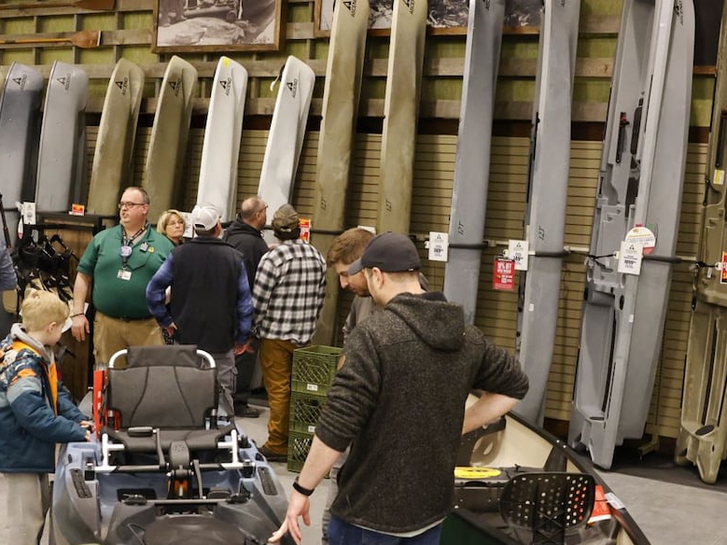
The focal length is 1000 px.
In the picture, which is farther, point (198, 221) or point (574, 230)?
point (574, 230)

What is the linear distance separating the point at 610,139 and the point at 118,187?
392cm

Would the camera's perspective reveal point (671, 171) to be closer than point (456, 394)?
No

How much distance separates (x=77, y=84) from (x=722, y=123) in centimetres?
510

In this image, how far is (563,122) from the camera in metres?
6.23

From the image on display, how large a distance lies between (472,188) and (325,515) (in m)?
3.41

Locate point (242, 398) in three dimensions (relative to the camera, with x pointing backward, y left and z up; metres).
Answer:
(-6.65, 0.81, -0.84)

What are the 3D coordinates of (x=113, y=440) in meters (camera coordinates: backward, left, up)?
(-3.49, 0.87, -0.59)

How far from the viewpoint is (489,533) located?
311 centimetres

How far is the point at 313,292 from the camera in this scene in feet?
17.7

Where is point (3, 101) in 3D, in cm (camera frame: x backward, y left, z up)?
(-834, 297, 141)

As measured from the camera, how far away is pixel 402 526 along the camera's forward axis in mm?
2577

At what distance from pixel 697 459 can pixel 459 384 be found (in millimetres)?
3613

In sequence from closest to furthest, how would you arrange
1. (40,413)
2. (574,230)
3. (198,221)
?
(40,413)
(198,221)
(574,230)

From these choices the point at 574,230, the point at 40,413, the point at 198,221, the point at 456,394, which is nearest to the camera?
the point at 456,394

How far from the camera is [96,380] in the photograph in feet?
12.4

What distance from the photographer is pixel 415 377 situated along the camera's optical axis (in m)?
2.54

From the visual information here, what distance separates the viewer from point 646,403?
594 centimetres

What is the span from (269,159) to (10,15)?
349 centimetres

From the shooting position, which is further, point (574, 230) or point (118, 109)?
point (118, 109)

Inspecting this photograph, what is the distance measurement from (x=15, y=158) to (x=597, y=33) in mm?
4828

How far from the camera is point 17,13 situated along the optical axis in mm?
9055

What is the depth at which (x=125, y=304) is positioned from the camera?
5597 mm
